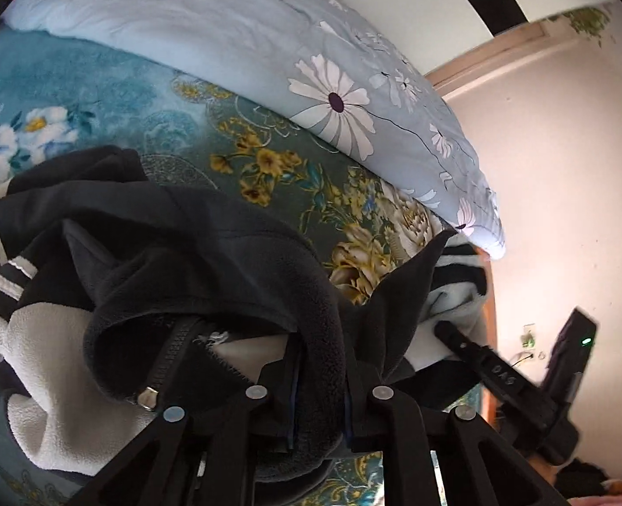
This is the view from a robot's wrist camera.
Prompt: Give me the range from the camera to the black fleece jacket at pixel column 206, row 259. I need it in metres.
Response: around 0.133 m

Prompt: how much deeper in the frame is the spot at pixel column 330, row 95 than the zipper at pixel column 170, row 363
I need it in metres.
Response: around 0.293 m

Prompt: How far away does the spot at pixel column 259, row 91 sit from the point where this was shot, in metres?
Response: around 0.324 m

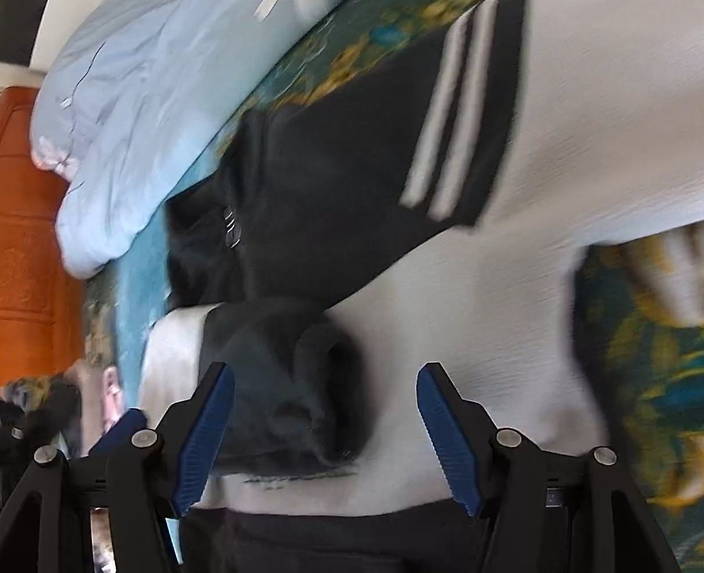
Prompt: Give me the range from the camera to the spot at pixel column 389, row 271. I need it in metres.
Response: around 0.180 m

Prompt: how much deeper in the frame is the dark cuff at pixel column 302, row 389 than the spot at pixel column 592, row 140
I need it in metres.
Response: around 0.043 m

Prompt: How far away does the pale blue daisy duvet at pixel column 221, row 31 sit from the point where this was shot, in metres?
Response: around 0.305 m

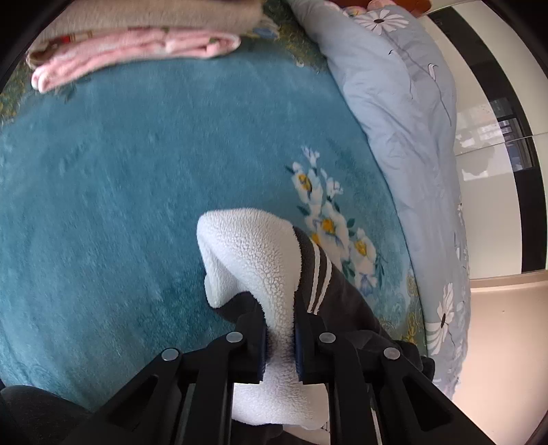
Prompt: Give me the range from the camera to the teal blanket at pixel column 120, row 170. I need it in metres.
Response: around 0.158 m

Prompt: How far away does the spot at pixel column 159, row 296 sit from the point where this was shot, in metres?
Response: around 0.165 m

